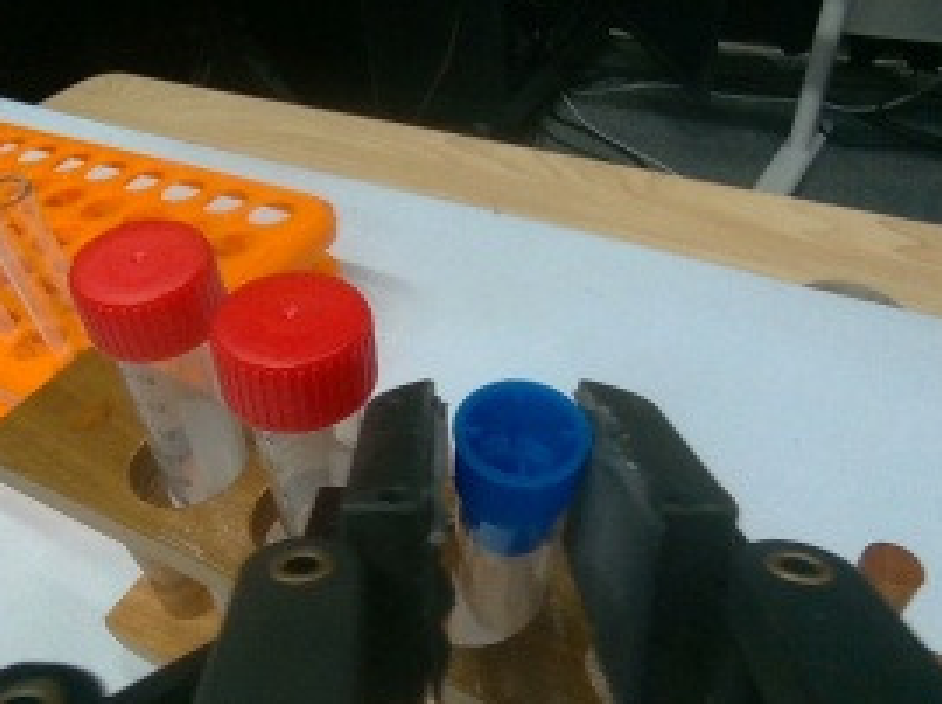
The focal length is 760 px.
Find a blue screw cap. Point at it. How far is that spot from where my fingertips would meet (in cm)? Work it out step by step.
Where the fingertips would meet: pixel (489, 453), depth ≈ 11.2 cm
Blue screw cap: pixel (520, 429), depth ≈ 8.1 cm
Ahead = object depth − fingertip depth = 8.1 − 11.2 = -3.1 cm
Right of the fingertips ≈ 0.1 cm
Down from the fingertips ≈ -0.4 cm
Straight-line distance = √(ahead² + right² + down²) = √((-3.1)² + 0.1² + (-0.4)²) = 3.1 cm
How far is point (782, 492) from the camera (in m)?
0.23
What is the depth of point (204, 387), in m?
0.12
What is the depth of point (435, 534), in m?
0.07
